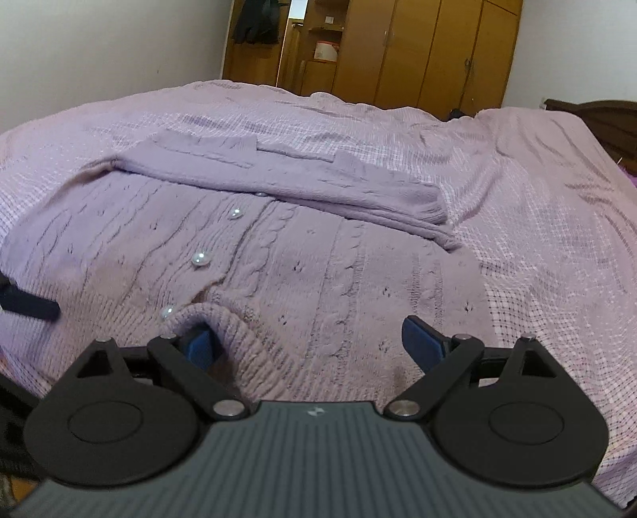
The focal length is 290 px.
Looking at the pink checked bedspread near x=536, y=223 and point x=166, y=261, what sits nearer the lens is point x=166, y=261.
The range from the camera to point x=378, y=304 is 0.21 m.
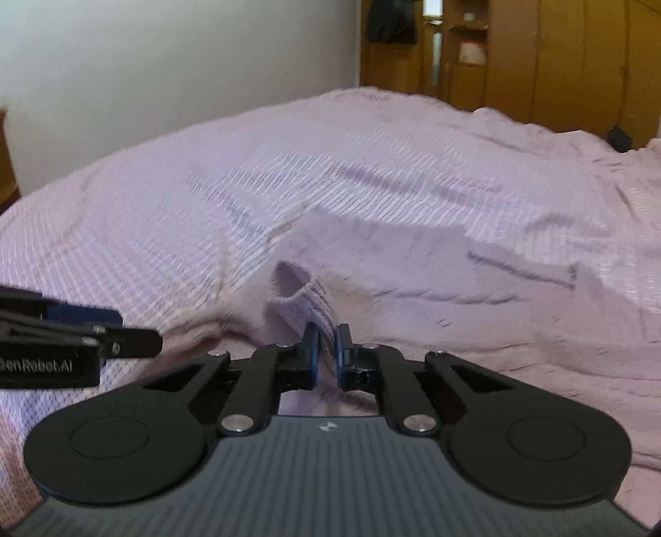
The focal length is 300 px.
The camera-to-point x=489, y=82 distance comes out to 2.01 m.
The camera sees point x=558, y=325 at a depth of 0.23 m.
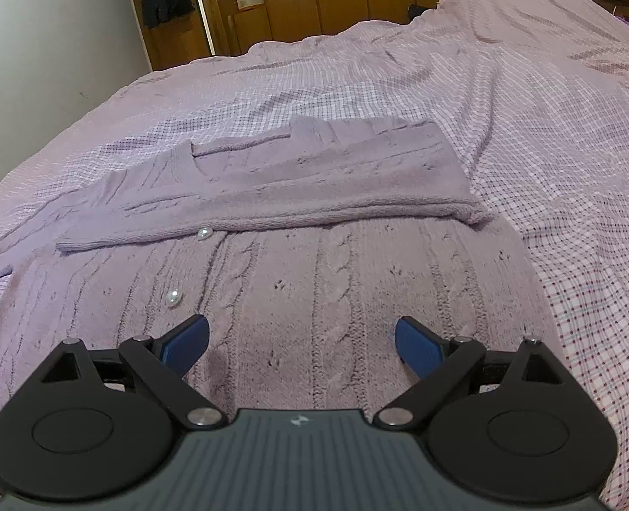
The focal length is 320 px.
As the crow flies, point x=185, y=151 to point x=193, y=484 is 0.44 m.
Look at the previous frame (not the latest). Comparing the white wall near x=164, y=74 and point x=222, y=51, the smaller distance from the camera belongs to the white wall near x=164, y=74.
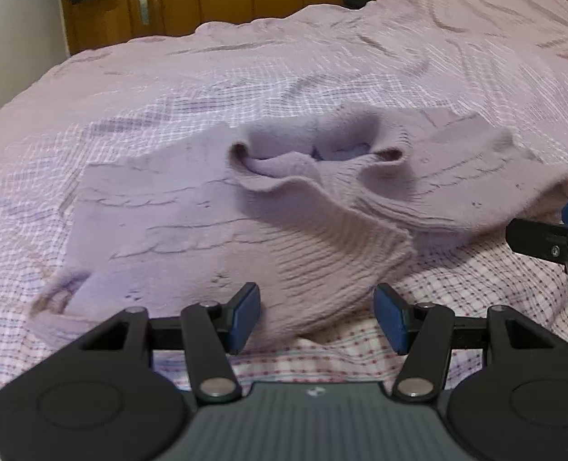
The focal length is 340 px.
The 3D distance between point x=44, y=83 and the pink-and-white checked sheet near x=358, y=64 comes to 0.94 m.
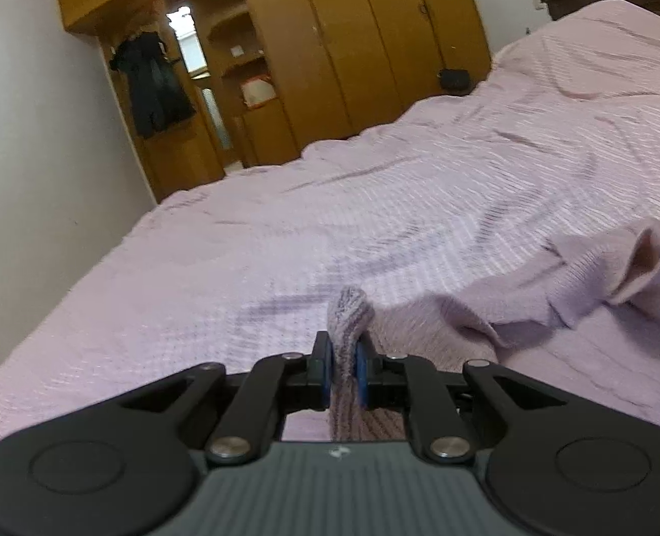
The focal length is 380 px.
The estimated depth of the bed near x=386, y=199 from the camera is 0.63 m.
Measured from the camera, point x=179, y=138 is 2.80 m away.
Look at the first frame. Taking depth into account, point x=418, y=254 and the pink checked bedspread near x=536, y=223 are 0.41 m apart.
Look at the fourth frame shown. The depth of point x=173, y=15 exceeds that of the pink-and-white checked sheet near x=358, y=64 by 1.66 m.
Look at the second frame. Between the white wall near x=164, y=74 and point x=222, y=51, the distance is 0.45 m.
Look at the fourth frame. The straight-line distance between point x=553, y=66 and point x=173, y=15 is 2.72 m.
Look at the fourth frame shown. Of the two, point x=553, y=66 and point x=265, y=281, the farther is point x=553, y=66.
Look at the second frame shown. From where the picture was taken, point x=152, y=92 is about 1.32 m away.
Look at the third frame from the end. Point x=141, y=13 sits 2.33 m from the camera.
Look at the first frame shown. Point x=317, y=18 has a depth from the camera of 2.57 m.
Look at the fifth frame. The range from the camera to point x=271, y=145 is 2.69 m.
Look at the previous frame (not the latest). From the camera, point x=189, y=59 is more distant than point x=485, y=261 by 0.52 m.
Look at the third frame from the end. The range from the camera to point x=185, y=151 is 0.41 m.
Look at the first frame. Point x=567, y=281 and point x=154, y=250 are 0.50 m apart.
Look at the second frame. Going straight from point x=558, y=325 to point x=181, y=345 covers 0.32 m.
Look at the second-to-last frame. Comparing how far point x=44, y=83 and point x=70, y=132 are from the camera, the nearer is point x=70, y=132.
